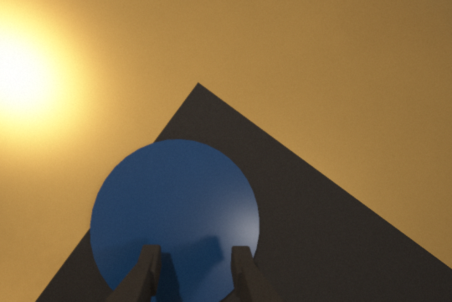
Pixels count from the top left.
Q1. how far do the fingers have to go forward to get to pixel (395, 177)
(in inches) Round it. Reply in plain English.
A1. The remaining forward travel before the fingers are even with pixel (395, 177) is 3 in.

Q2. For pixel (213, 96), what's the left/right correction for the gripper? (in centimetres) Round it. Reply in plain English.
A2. Lining my fingers up with pixel (213, 96) takes a sideways move of 1 cm right.

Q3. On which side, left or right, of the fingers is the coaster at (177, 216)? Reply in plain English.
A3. Relative to my fingers, the coaster at (177, 216) is on my left.

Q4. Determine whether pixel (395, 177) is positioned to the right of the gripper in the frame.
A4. yep

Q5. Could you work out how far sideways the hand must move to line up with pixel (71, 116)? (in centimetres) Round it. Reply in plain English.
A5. The arm's lateral step to align the jaws with pixel (71, 116) is 7 cm left.

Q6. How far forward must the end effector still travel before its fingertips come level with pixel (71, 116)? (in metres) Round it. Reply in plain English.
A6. Along the gripper's pointing direction, pixel (71, 116) lies ahead of the fingertips by 0.04 m.

